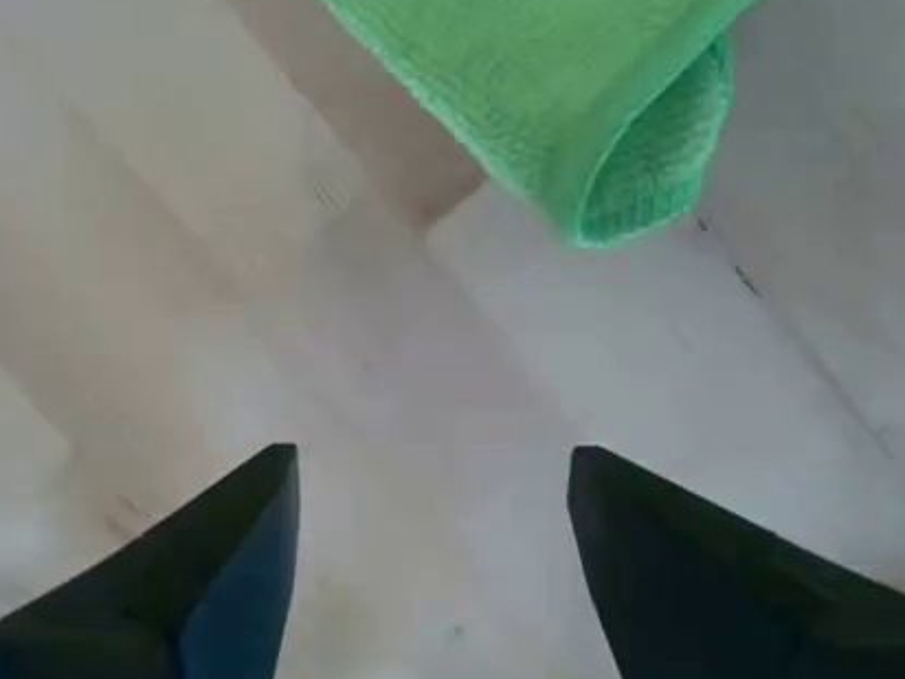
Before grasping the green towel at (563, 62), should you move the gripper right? Yes.
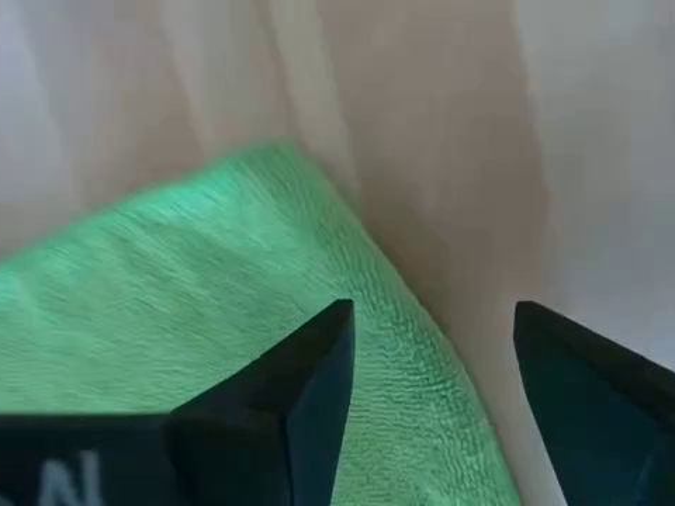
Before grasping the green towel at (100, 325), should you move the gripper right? No.
